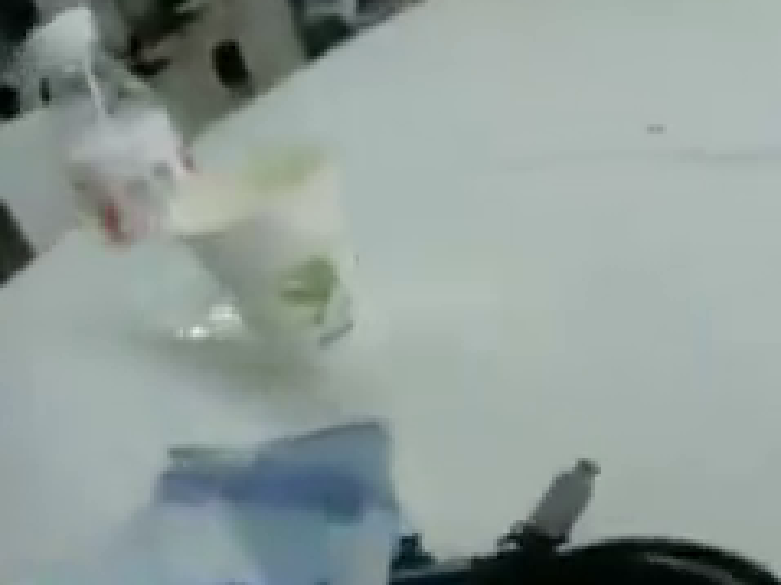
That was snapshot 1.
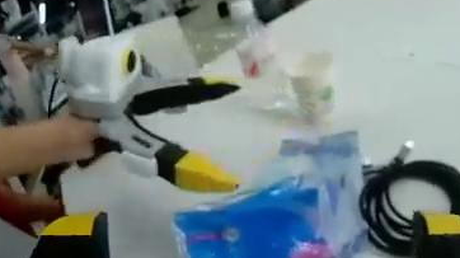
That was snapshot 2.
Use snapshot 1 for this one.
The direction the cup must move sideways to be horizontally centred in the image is right.
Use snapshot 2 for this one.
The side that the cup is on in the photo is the right.
